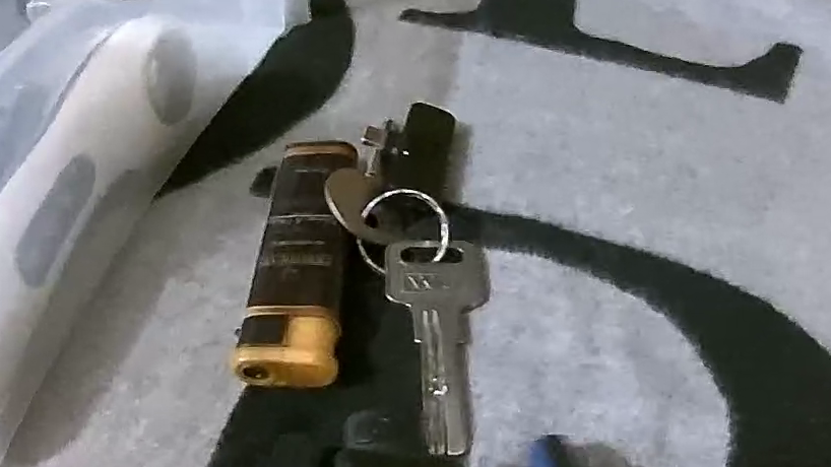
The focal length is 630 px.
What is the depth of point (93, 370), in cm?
14.1
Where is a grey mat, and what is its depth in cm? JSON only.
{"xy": [793, 157], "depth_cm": 18.8}
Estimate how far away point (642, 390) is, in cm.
13.5
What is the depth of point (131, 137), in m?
0.17
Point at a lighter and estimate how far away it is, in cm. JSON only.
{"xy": [296, 269], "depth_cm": 14.6}
